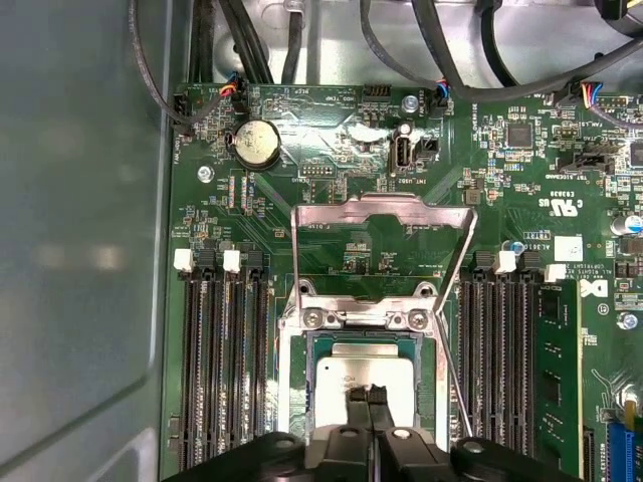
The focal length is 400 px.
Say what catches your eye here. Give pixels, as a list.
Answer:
- cpu cover (382, 215)

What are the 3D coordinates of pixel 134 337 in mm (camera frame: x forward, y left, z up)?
(156, 73, -35)

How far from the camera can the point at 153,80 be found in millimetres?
154

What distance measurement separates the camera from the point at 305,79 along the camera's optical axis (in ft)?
0.66

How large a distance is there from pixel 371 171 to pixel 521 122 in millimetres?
75

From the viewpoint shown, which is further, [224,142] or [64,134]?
[224,142]

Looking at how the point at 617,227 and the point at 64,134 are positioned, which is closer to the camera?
the point at 64,134

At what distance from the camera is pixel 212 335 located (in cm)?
17.7

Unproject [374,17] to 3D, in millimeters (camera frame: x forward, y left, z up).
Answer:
(203, -28, 119)

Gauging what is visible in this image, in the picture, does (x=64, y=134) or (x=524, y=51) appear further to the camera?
(x=524, y=51)

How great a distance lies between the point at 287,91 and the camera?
187 mm

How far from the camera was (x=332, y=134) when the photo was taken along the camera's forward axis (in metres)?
0.18

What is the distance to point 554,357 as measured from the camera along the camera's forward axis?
162 mm

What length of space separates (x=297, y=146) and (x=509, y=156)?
0.325 ft

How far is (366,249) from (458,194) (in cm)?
5.0

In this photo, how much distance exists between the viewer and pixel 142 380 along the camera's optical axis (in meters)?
0.16

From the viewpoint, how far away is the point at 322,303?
17.6cm

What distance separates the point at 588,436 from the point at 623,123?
0.14m
